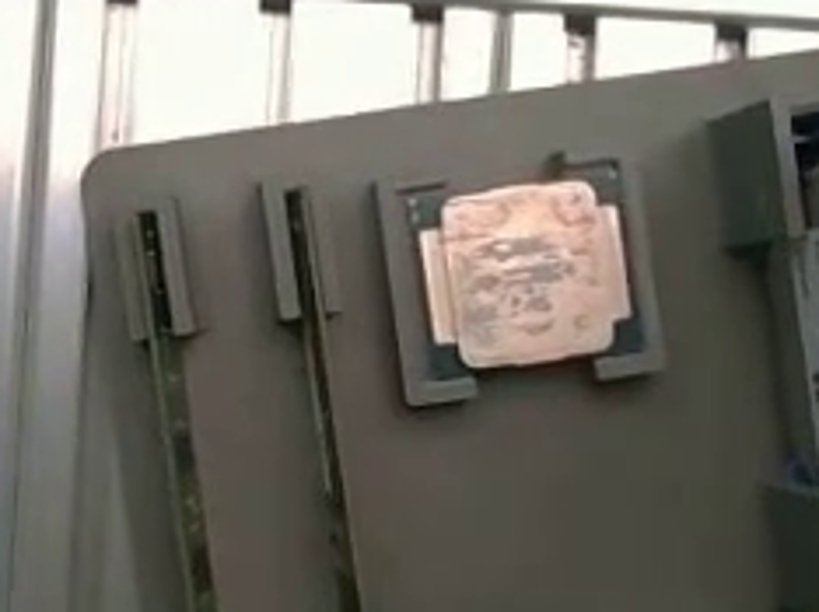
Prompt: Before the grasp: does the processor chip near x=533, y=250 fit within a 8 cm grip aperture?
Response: yep

